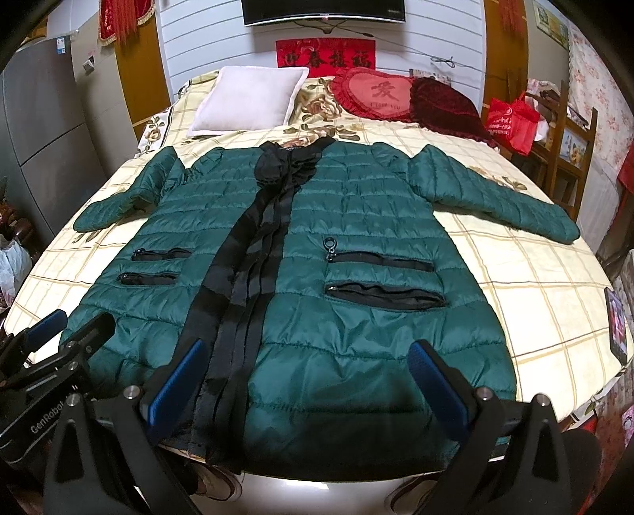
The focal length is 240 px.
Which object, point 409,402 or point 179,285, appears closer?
point 409,402

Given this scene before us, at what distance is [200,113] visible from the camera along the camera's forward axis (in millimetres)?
741

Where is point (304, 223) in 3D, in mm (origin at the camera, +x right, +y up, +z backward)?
(-2, 56, -278)

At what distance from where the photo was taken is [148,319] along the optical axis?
7.48 inches

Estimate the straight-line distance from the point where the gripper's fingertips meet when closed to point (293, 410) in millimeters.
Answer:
57

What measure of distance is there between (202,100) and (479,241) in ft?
3.663

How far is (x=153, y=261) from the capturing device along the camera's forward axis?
261mm

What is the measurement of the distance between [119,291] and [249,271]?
167 mm

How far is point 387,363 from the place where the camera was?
0.158 meters

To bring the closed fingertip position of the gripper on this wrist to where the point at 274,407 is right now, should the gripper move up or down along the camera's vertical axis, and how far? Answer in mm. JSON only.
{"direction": "down", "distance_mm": 54}

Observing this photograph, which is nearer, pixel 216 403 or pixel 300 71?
pixel 216 403

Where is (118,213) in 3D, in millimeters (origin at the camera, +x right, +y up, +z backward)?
(-375, 115, -370)

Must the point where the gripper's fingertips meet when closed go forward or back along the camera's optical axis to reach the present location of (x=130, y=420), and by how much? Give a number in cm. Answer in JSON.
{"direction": "back", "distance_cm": 8.1}

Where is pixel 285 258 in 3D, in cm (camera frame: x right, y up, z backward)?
(-2.0, 1.3, -23.8)

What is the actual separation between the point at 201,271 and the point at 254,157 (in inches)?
12.84

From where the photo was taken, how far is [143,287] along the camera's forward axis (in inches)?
8.68

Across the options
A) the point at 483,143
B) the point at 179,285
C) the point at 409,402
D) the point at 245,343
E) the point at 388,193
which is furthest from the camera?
the point at 483,143

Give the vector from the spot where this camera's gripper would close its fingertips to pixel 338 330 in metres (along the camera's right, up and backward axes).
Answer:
(0.024, -0.009, -0.051)

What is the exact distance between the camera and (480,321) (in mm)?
160

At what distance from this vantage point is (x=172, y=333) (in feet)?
0.568

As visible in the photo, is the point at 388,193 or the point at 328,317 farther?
the point at 388,193

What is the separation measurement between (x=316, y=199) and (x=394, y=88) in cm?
100.1

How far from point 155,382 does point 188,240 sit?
0.787 ft

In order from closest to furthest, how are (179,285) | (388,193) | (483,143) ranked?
(179,285) → (388,193) → (483,143)

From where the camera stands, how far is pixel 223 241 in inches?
10.28

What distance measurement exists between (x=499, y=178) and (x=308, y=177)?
0.497m

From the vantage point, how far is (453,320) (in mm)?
170
